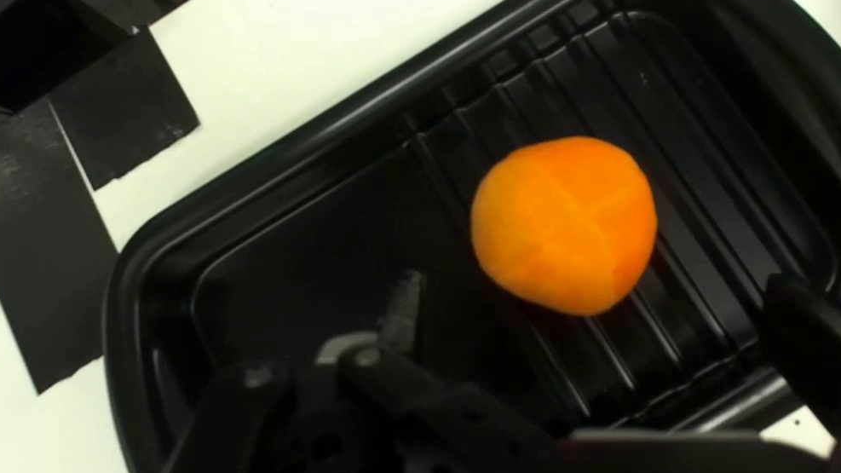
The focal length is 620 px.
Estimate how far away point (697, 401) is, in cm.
19.6
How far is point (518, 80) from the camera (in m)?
0.23
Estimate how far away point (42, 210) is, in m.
0.24
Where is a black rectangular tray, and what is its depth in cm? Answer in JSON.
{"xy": [353, 102], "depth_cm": 20.7}
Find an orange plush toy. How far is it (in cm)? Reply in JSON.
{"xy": [563, 226], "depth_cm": 17.5}
